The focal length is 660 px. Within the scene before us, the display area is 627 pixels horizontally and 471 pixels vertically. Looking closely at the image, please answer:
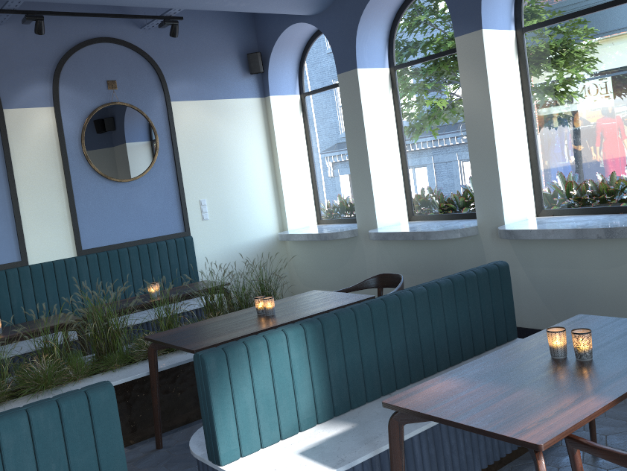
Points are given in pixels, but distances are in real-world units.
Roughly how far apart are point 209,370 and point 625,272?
3496 millimetres

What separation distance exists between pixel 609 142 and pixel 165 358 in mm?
3906

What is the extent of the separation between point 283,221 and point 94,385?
18.9 ft

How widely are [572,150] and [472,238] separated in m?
1.14

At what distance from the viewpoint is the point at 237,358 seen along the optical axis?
9.68 feet

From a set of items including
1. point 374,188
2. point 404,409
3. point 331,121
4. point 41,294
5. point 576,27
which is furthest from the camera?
point 331,121

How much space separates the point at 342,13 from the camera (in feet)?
22.5

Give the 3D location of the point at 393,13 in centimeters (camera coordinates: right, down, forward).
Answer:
(84, -234, 688)

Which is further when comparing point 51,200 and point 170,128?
point 170,128

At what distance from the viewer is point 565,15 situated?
18.0ft

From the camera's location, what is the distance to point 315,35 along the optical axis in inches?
314

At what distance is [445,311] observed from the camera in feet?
12.5

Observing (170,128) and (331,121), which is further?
(331,121)

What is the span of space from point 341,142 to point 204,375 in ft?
17.8

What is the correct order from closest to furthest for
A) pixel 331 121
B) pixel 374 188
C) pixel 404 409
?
pixel 404 409
pixel 374 188
pixel 331 121

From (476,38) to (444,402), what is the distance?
13.2 feet

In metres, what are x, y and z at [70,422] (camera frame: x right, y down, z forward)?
(-0.92, 0.71, 2.50)

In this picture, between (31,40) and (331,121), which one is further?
(331,121)

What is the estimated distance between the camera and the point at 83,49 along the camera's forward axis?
267 inches

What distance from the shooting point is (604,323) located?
127 inches

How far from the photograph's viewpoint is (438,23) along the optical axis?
6.53 metres

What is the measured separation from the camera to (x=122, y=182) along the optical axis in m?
7.04

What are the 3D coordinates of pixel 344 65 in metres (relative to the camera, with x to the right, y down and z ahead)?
(0.33, -1.81, 6.97)
